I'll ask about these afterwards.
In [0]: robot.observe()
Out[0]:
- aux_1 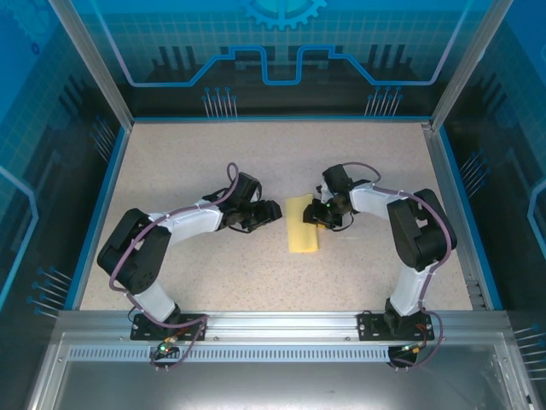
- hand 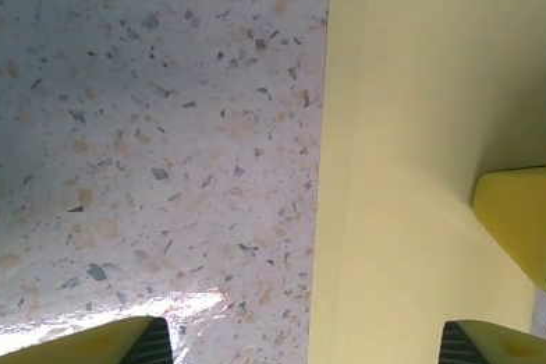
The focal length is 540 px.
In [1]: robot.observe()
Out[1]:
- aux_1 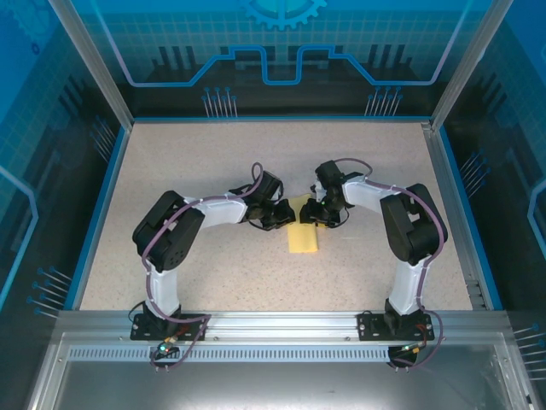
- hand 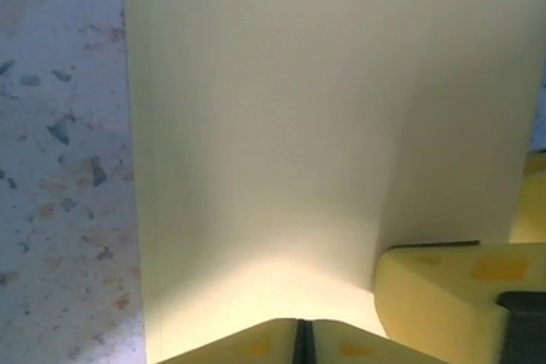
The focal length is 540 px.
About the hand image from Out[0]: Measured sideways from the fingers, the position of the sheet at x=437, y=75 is 1.7 inches right.
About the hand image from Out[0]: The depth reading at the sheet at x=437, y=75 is 7.0 inches.
